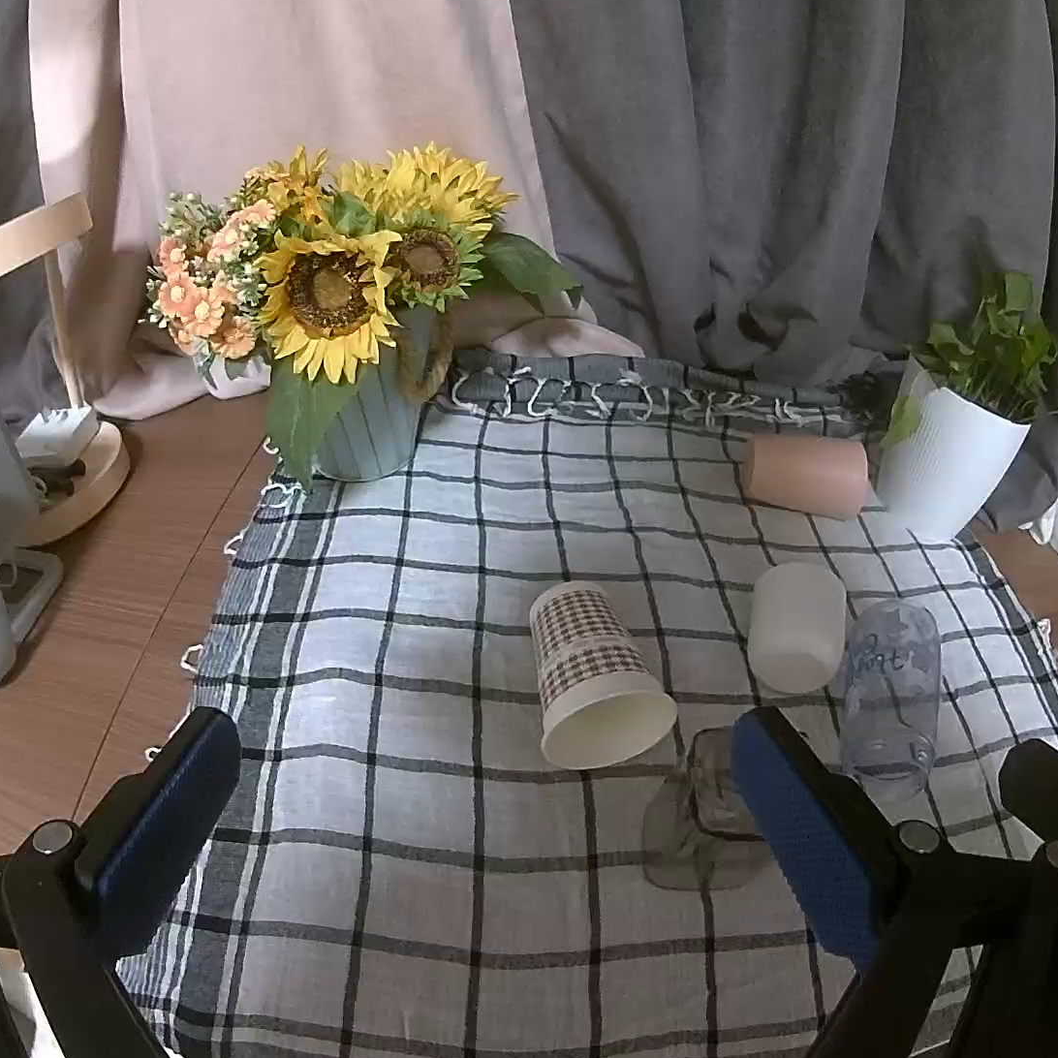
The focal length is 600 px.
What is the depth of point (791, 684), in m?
0.34
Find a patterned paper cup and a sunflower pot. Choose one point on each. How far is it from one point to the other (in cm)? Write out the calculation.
Patterned paper cup: pixel (594, 675), depth ≈ 29.2 cm
Sunflower pot: pixel (357, 428), depth ≈ 46.5 cm
Offset across the image ≈ 22.4 cm
Depth offset = 46.5 − 29.2 = 17.3 cm
Total distance = √(offset across the image² + depth offset²) = √(22.4² + 17.3²) = 28.3 cm
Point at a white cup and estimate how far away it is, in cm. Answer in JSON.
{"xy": [794, 627], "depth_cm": 32.7}
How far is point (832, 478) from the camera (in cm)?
44.9
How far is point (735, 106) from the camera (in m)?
0.38
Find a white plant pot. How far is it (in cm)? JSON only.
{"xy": [948, 457], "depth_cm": 40.8}
